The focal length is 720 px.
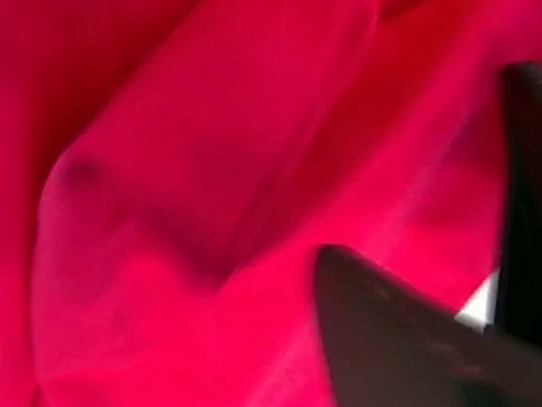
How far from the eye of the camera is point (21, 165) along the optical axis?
7.40 inches

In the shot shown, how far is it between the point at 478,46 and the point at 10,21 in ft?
0.412

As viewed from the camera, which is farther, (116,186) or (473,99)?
(473,99)

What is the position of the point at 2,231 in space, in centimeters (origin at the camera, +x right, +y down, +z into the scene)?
(-7.7, 0.8, 19.8)

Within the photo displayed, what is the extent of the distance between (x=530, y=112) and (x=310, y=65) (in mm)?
57

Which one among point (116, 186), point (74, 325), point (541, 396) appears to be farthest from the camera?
point (74, 325)

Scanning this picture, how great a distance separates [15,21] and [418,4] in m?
0.112

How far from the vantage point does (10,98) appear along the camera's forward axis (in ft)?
0.580

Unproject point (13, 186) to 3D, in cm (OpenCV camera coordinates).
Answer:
(-7.1, -0.5, 19.0)

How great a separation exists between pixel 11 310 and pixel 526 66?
0.162 meters

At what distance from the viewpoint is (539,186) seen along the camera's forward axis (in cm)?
19.6

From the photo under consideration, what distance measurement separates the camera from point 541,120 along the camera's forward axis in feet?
0.622

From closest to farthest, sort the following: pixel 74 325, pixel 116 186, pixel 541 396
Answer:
pixel 541 396
pixel 116 186
pixel 74 325

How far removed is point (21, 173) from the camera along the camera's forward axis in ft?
0.621

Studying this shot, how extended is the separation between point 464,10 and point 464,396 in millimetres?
143

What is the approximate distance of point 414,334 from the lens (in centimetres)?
9.8

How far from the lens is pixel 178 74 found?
18.1 centimetres

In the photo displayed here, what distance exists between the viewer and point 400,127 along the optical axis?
0.204 m

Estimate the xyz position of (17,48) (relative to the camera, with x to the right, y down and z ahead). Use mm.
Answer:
(-64, -39, 172)

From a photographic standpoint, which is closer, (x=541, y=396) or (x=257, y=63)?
(x=541, y=396)

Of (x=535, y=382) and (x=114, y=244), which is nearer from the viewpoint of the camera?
(x=535, y=382)

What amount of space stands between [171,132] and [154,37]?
0.090 ft

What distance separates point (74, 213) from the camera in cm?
18.4
